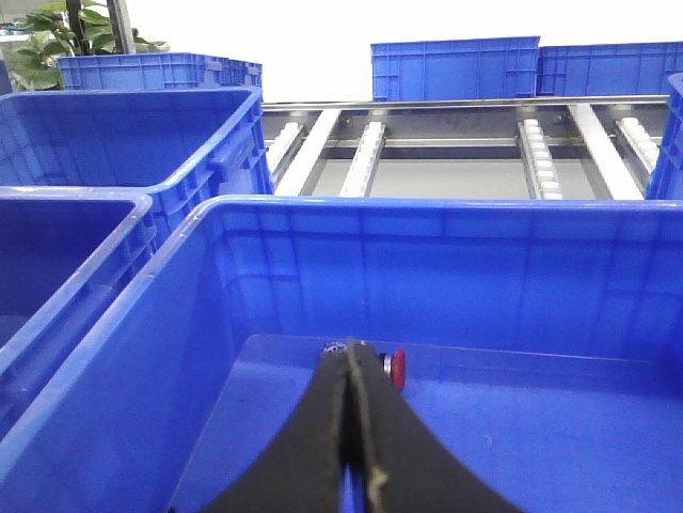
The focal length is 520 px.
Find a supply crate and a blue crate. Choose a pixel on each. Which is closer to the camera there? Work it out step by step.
Supply crate: pixel (181, 149), depth: about 81.7 cm
Blue crate: pixel (467, 68), depth: about 138.0 cm
Comparison: 81.7 < 138.0
Closer: supply crate
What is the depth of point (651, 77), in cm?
159.3
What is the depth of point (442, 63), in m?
1.39
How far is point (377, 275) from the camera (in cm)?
48.1
